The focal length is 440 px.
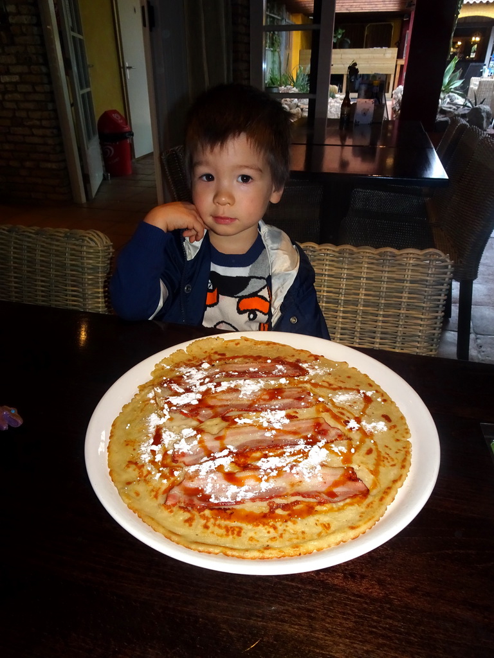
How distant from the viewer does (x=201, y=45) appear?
4270 mm

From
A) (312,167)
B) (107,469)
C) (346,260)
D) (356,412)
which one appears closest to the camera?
(107,469)

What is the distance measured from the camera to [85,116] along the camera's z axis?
511 cm

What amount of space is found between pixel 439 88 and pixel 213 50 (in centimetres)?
253

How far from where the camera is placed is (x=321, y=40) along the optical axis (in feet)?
13.6

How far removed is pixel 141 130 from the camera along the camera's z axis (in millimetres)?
7148

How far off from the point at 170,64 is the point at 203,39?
0.62 meters

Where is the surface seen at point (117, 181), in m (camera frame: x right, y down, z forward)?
(-1.73, -1.96, 5.87)

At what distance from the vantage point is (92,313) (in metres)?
1.13

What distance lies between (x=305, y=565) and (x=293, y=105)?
479 centimetres

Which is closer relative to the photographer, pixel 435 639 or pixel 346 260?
pixel 435 639

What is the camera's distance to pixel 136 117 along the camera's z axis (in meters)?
6.98

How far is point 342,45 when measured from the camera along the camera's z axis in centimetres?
1266

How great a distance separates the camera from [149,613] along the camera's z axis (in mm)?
494

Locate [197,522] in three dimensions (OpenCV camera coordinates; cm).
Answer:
(-7, 26, 60)

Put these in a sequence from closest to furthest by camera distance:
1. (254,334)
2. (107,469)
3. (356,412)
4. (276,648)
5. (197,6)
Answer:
(276,648)
(107,469)
(356,412)
(254,334)
(197,6)

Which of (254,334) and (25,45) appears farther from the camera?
(25,45)

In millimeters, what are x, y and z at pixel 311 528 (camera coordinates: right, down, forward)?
(86, 268, 591)

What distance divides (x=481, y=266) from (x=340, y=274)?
309cm

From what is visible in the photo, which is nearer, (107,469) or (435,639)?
(435,639)

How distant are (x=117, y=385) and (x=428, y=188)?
2249 millimetres

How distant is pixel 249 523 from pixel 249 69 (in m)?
5.15

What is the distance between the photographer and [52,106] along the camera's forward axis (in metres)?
4.57
